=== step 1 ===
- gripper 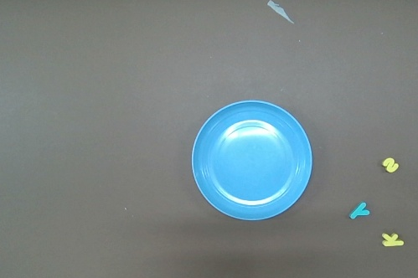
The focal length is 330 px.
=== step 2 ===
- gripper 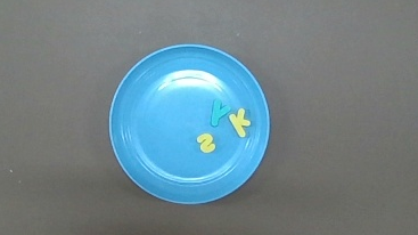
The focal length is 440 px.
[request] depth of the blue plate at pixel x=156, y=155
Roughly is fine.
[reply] 56 cm
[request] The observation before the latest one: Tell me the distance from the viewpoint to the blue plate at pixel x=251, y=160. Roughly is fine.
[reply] 55 cm
